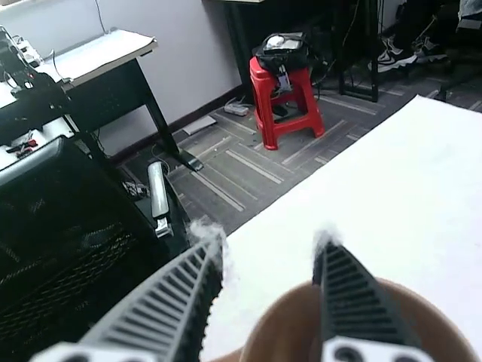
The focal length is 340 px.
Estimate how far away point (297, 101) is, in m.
1.737
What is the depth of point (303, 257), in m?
0.381
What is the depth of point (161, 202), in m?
0.709
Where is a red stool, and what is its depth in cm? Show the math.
Position in the image: (263, 82)
Edges: (256, 106), (311, 89)
Apparent size = sqrt((311 - 256)^2 + (106 - 89)^2) = 58 px
True size: about 26.2 cm
Depth = focal length * true size / apparent size = 340 * 26.2 / 58 = 153.6 cm
